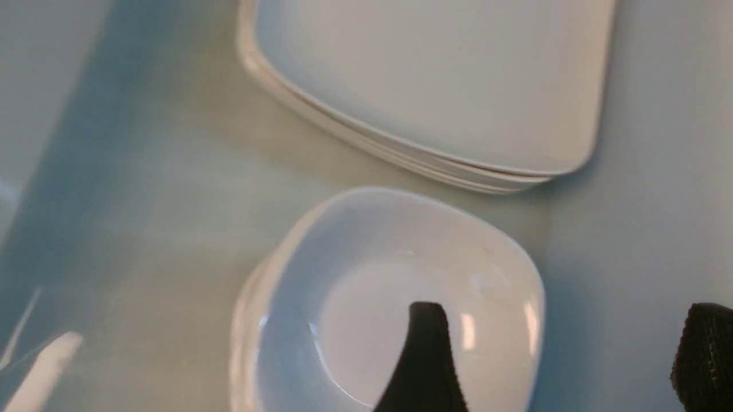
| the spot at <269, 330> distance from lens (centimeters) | 21.8 |
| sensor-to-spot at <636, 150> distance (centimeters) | 30.4 |
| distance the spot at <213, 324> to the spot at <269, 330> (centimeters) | 10.1 |
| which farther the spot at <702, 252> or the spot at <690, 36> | spot at <690, 36> |
